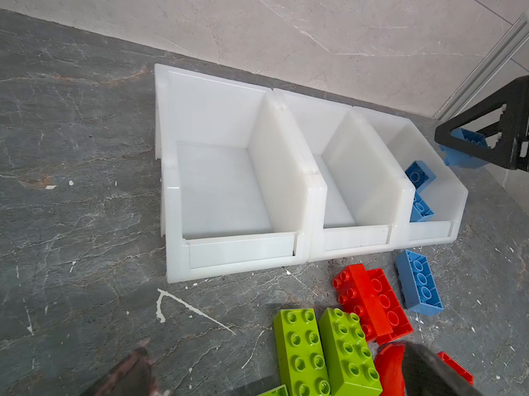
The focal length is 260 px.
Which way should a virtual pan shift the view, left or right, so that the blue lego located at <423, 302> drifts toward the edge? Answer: left
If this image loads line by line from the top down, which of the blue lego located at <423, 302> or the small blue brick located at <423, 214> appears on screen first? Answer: the small blue brick
